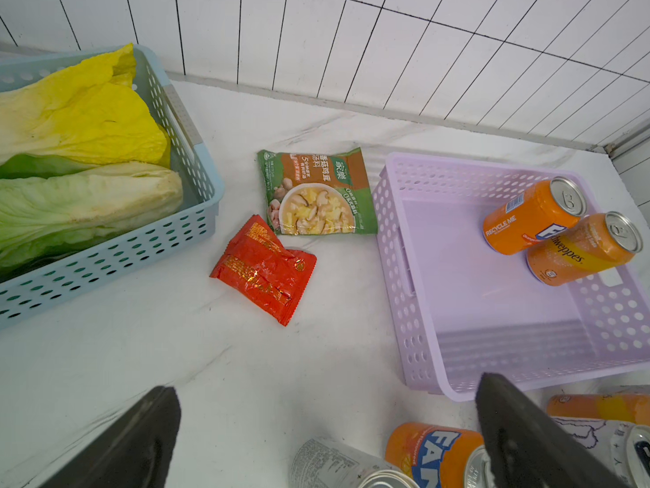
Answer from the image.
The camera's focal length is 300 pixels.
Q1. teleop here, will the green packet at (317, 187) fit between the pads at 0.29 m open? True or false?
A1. true

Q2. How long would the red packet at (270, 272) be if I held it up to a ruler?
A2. about 0.098 m

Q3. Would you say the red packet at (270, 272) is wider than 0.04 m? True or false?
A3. true

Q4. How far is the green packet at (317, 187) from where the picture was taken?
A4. about 0.395 m

